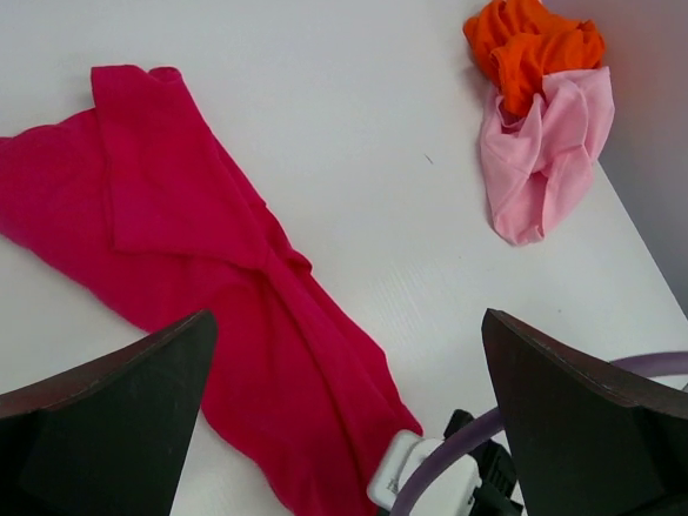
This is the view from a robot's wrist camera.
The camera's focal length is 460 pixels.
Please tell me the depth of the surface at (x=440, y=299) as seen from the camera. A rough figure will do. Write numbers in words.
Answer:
forty-eight centimetres
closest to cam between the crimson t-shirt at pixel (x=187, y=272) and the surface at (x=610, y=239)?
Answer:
the crimson t-shirt at pixel (x=187, y=272)
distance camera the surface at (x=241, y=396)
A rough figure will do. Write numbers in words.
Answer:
thirty-six centimetres
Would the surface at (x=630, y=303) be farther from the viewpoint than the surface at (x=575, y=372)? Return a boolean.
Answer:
true
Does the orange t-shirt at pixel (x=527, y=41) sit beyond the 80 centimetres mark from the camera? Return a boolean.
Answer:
false
